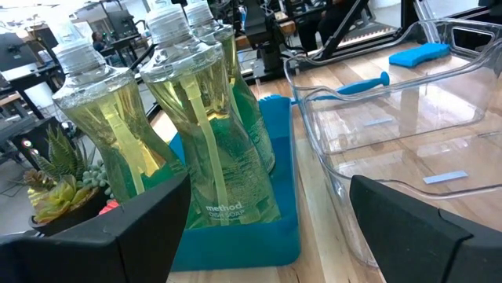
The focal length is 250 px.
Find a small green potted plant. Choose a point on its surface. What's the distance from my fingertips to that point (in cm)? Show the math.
Where the fingertips would meet: at (276, 188), depth ≈ 11.0 cm
Small green potted plant: at (68, 184), depth ≈ 33.6 cm
Forward = object depth - fingertip depth = 33.6 - 11.0 = 22.6 cm
Right of the fingertips ≈ -25.6 cm
Down from the fingertips ≈ 3.5 cm
Distance = sqrt(forward^2 + right^2 + down^2) = sqrt(22.6^2 + (-25.6)^2 + 3.5^2) = 34.3 cm
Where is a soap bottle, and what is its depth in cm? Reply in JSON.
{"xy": [183, 73], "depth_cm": 16.8}
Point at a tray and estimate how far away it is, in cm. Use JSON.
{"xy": [253, 244], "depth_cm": 23.1}
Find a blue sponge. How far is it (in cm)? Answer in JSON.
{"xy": [431, 51], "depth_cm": 53.3}
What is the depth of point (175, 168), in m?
0.251
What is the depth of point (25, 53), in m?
3.507
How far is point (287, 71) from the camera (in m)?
0.697
